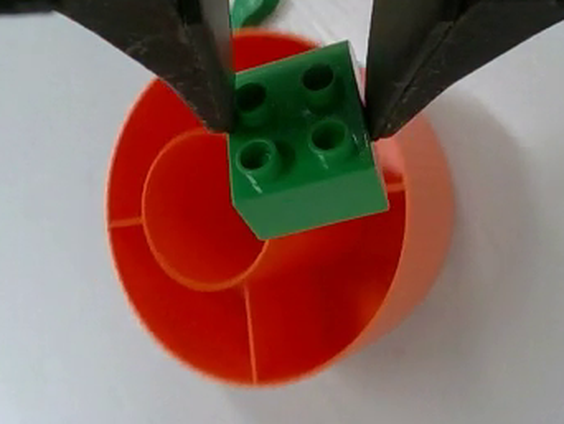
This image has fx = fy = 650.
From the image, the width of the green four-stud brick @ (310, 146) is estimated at 31 mm.
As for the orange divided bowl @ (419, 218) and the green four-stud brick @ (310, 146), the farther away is the orange divided bowl.
